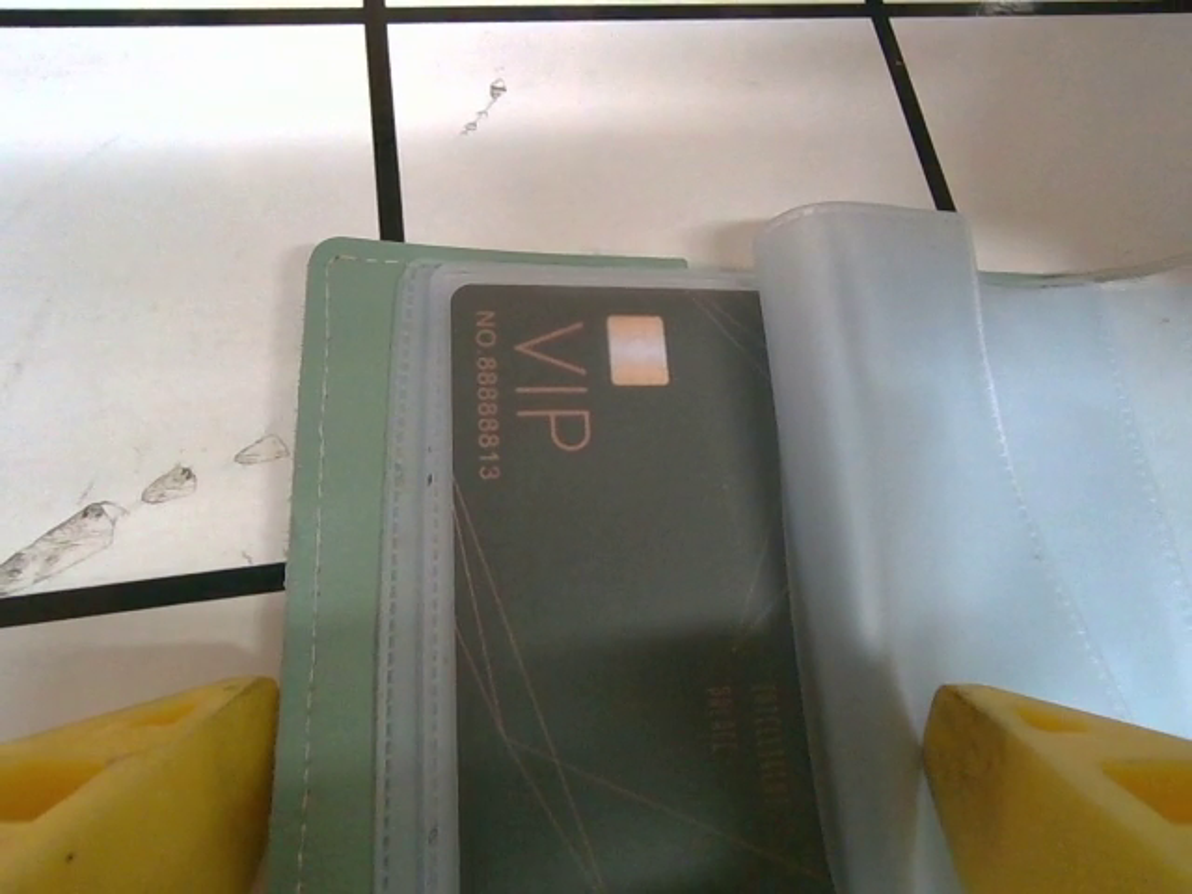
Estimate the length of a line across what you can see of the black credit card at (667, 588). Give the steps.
Real size ≈ 4.5 cm
Opposite edges: (456, 592), (786, 586)
Size in pixels = √((786 − 456)² + (592 − 586)²) = 330 px
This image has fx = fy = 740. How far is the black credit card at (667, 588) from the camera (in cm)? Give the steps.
Distance from the camera = focal length × real size ÷ size in pixels = 740 × 4.5 ÷ 330 = 10.1 cm
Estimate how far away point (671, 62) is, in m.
0.138
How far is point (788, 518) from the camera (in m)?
0.104
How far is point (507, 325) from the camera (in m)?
0.107
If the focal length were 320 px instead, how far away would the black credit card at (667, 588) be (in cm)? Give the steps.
Distance from the camera = focal length × real size ÷ size in pixels = 320 × 4.5 ÷ 330 = 4.4 cm
